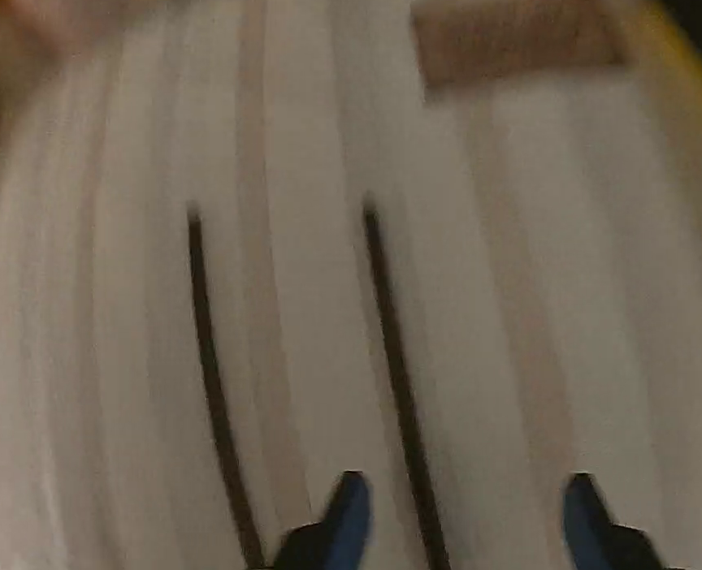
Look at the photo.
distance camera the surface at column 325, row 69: Looks like 18.2 cm.
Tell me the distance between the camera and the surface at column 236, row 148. Depth: 18.5 cm.
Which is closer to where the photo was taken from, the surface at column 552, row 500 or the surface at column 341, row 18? Going with the surface at column 552, row 500.
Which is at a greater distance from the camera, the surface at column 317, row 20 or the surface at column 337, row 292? The more distant is the surface at column 317, row 20.
